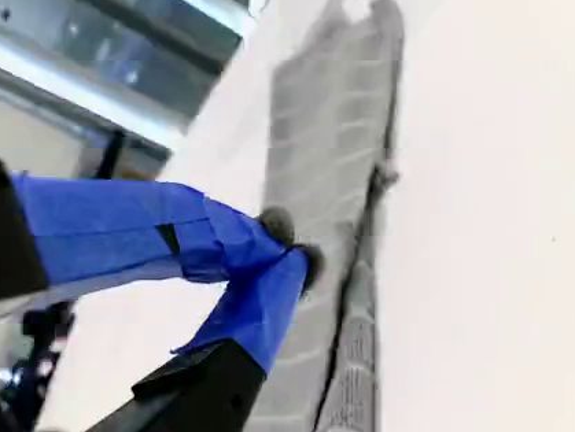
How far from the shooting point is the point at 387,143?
285mm

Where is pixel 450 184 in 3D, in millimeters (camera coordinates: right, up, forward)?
(63, 12, 234)

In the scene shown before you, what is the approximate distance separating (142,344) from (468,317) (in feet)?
0.988

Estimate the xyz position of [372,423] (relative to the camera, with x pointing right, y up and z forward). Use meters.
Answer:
(0.031, -0.075, 0.225)

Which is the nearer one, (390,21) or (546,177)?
(546,177)

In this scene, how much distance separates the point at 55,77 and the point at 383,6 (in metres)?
0.918

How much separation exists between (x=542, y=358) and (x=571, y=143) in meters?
0.068

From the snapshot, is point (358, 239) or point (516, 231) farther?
point (358, 239)

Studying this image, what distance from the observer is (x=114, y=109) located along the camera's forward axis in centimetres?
114.1

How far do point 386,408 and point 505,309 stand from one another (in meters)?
0.059

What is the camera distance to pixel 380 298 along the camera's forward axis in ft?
0.809

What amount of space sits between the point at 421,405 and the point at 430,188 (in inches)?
3.32

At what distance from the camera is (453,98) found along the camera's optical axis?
0.253 meters

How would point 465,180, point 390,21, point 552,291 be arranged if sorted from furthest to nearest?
point 390,21 → point 465,180 → point 552,291

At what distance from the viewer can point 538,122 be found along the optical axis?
0.205 m

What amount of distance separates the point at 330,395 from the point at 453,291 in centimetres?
6.3

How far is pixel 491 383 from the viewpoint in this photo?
18.5 centimetres

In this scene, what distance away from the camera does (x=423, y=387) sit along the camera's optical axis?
0.208 metres

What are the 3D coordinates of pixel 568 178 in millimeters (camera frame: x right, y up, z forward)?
(87, 11, 185)

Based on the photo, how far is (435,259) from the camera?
226 millimetres

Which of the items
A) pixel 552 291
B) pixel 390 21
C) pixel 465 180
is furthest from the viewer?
pixel 390 21

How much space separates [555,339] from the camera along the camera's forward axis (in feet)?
0.560
